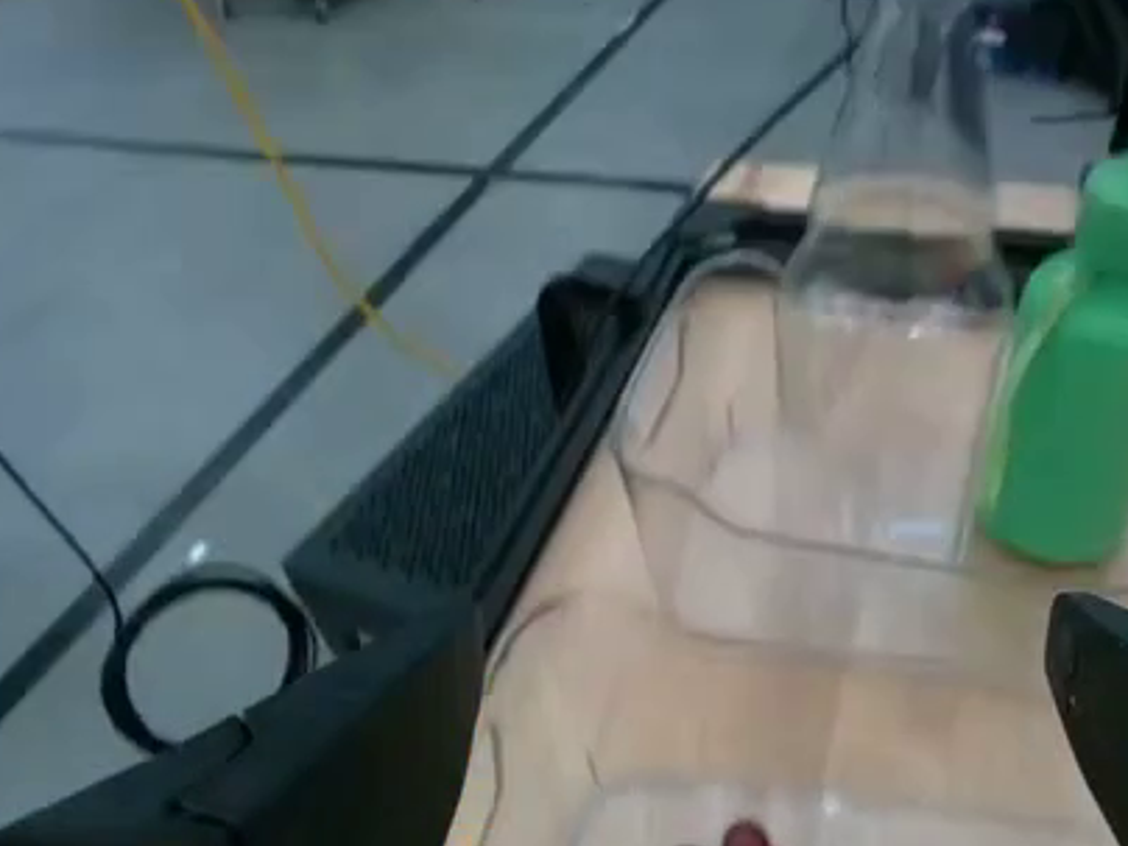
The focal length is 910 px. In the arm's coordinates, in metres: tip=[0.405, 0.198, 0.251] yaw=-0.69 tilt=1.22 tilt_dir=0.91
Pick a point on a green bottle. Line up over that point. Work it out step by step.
Green bottle: pixel (1115, 302)
Where the gripper would land: below the picture
Gap right in the picture ≈ 0.147 m
Gap up in the picture ≈ 0.232 m
Picture right, in the arm's axes = (cos(yaw), sin(yaw)) = (cos(-0.69), sin(-0.69)) = (0.771, -0.637)
Picture up, in the arm's axes = (-sin(yaw), cos(yaw)) = (0.637, 0.771)
Move = gap right × picture right + gap up × picture up = 0.147 × (0.771, -0.637) + 0.232 × (0.637, 0.771) = (0.261, 0.085) m
Target = tip + move = (0.405, 0.198) + (0.261, 0.085) = (0.666, 0.283) m
Distance to move = √(0.261² + 0.085²) = 0.274 m
Lined up to begin with (within 0.02 m)? 0.274 ≥ 0.02, so no
